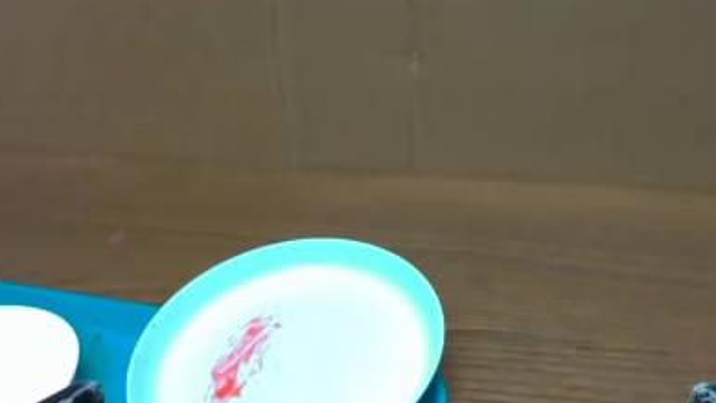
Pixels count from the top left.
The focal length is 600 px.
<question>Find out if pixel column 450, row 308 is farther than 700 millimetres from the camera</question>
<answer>no</answer>
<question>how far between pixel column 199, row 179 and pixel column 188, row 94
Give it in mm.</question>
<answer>107 millimetres</answer>
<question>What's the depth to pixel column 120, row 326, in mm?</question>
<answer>About 434 millimetres from the camera.</answer>
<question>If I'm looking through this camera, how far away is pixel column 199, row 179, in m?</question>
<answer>0.690 metres.</answer>
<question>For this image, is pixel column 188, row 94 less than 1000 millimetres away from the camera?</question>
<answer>yes</answer>
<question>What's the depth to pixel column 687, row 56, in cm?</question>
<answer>Depth: 52.6 centimetres.</answer>
